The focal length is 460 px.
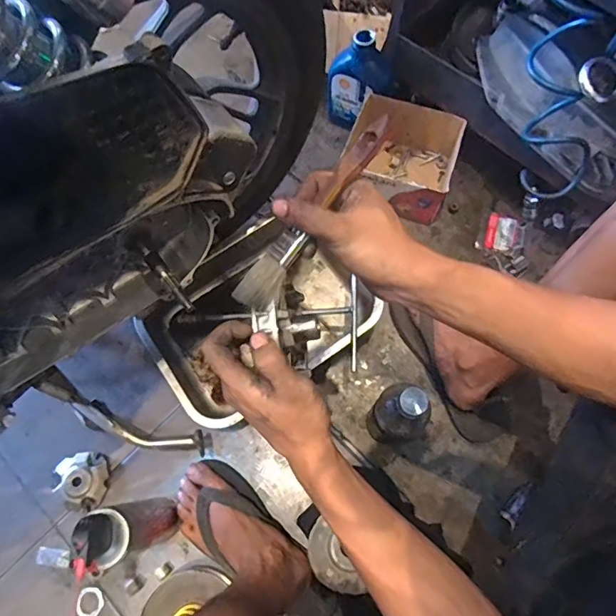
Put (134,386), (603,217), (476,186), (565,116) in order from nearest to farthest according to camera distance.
1. (603,217)
2. (565,116)
3. (134,386)
4. (476,186)

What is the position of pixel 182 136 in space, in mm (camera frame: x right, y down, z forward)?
(-109, -149, 401)

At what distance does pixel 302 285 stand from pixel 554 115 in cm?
47.4

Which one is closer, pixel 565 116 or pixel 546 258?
pixel 565 116

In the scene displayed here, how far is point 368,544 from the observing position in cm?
35.7

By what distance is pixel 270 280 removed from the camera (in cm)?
37.3

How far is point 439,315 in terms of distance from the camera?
38.3cm

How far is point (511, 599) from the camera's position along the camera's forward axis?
435mm

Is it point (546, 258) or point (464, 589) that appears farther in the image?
point (546, 258)

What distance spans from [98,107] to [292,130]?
0.425 meters

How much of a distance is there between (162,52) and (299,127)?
0.435 metres

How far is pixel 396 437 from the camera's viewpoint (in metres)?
0.745

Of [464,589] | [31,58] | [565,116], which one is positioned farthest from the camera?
[565,116]

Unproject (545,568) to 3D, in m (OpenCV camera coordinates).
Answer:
(0.223, 0.245, 0.433)

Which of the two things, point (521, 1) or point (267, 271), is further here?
point (521, 1)

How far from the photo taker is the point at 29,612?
0.710m

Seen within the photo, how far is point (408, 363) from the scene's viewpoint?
790mm

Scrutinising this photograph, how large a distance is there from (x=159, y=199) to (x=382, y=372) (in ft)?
1.616

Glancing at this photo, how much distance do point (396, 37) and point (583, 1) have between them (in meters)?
0.309

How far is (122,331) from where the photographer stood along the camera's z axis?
2.700 feet

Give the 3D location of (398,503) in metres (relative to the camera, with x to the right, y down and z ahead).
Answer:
(0.141, 0.303, 0.715)

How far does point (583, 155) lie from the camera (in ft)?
2.139
